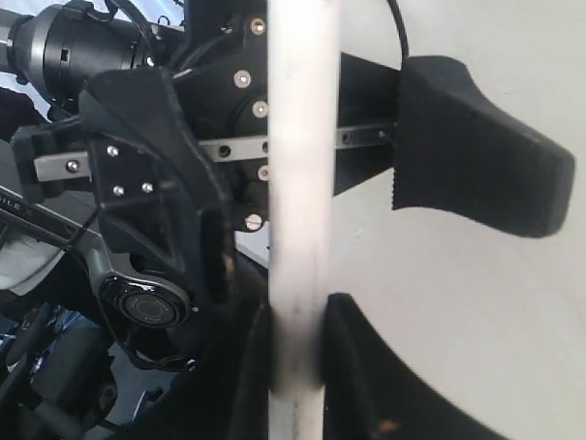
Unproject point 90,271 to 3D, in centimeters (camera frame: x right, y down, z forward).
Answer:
(-16.3, 4.2, 39.1)

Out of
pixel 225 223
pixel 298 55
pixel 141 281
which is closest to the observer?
pixel 298 55

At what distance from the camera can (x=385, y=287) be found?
1.391ft

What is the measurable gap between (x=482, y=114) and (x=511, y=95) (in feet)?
1.191

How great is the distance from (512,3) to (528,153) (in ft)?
1.682

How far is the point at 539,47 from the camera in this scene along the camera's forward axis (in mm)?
454

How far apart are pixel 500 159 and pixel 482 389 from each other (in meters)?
0.231

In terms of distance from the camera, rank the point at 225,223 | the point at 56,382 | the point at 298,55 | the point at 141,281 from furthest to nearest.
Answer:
1. the point at 56,382
2. the point at 141,281
3. the point at 225,223
4. the point at 298,55

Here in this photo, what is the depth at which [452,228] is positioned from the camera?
404mm

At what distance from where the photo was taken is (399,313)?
395mm

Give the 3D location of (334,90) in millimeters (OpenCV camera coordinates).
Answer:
(8, -25, 93)

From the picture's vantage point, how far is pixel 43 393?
1636 mm

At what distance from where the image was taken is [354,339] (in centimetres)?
9.3

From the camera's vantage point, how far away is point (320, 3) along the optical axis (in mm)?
85

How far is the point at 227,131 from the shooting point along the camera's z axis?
188 mm

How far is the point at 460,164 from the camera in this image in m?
0.139

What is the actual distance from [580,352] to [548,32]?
323mm

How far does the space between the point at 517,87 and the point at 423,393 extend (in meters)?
0.440

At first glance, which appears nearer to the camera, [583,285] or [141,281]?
[583,285]

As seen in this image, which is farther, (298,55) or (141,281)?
(141,281)

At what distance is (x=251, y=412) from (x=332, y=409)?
31 millimetres

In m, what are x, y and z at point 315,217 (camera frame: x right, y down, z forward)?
(0.005, -0.001, 0.099)
